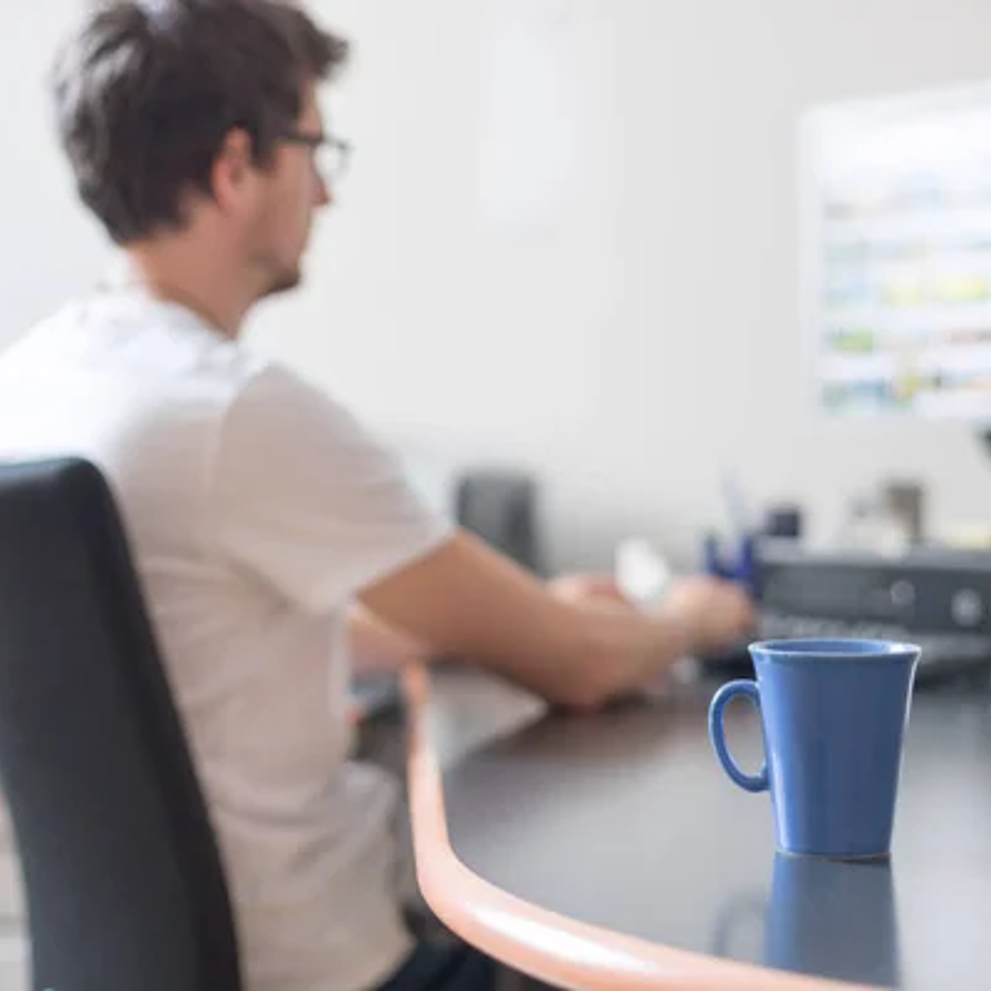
Looking at this photo, would you say the spot at pixel <680, 486> is nearer to the camera than the blue coffee mug?
a) No b) Yes
a
Estimate how far from the lens the spot at pixel <786, 692> is.
a) 0.77 metres b) 0.44 metres c) 2.45 metres d) 1.38 metres
d
Give the 3D distance separating the blue coffee mug located at <826, 739> and the spot at pixel <236, 288>.
a) 0.74 metres b) 0.35 metres
a
What distance is the spot at pixel <236, 288> from the camera at?
a) 4.61 metres b) 1.92 metres c) 1.24 metres d) 2.97 metres
b
In three-dimensional space, how far apart are the spot at pixel <786, 692> and the spot at pixel <276, 719>?
a) 3.90 metres b) 2.01 metres c) 1.03 metres d) 0.53 metres
d
Estimate how far from the lens the spot at pixel <276, 719> is.
a) 1.78 metres b) 1.16 metres
a
